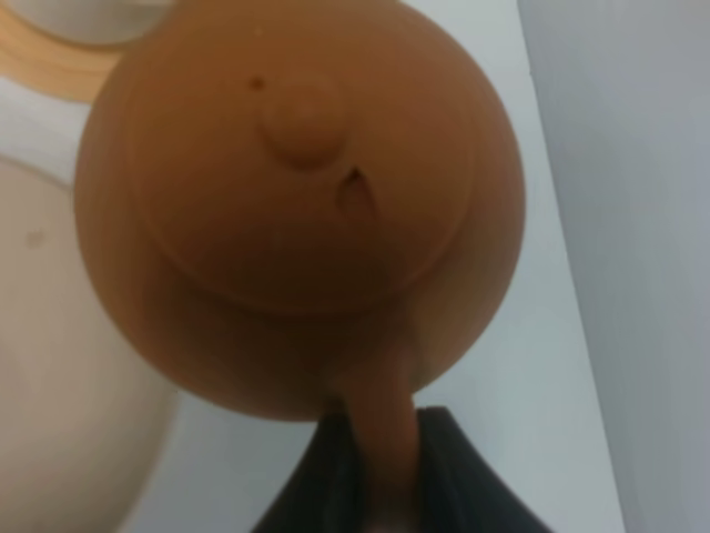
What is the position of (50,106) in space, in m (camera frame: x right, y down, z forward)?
(-0.076, -0.040, 0.169)

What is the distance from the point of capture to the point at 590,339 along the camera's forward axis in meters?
0.360

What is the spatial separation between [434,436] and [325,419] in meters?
0.019

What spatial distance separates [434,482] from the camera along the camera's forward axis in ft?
0.307

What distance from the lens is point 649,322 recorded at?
1.167ft

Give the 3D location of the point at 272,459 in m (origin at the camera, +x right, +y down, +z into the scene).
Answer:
(-0.027, 0.060, 0.214)

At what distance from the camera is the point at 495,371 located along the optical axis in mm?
294

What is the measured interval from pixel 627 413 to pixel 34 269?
1.085 feet

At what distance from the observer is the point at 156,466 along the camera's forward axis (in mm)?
187

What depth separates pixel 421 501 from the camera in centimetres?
10.5

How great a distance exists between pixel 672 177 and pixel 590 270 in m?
0.065

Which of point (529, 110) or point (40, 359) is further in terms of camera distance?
point (529, 110)

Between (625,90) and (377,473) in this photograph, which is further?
(625,90)

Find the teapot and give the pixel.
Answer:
(300,201)

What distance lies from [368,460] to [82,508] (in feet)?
0.320

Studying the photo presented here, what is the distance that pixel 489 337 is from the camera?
11.47 inches

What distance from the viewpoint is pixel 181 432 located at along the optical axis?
0.193 m

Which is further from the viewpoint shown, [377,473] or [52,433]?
[52,433]
